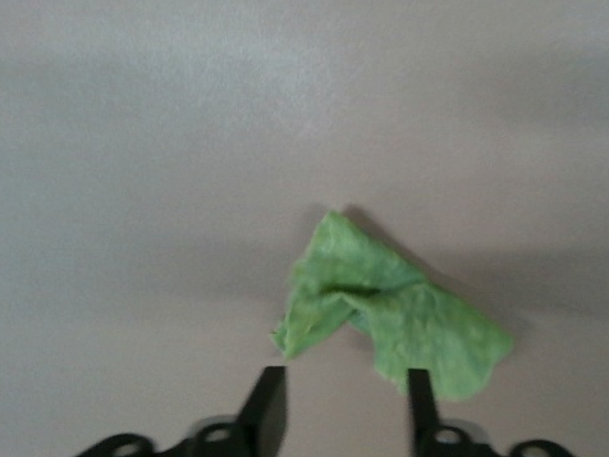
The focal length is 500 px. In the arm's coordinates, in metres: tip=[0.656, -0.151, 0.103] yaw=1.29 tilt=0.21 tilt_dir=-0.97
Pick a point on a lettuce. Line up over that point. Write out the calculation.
Lettuce: at (385, 312)
Going straight down, the gripper lands at: (377, 308)
Error right in the image ≈ 0.004 m
Error up in the image ≈ -0.002 m
Image right, in the arm's axes = (cos(yaw), sin(yaw)) = (cos(1.29), sin(1.29)) = (0.277, 0.961)
Image up, in the arm's axes = (-sin(yaw), cos(yaw)) = (-0.961, 0.277)
Move = error right · image right + error up · image up = 0.004 · (0.277, 0.961) + (-0.002) · (-0.961, 0.277) = (0.003, 0.003) m
New position = tip + move = (0.656, -0.151) + (0.003, 0.003) = (0.659, -0.148) m
Distance to move = √(0.003² + 0.003²) = 0.004 m
Already lined up (within 0.02 m)? 0.004 < 0.02, so yes
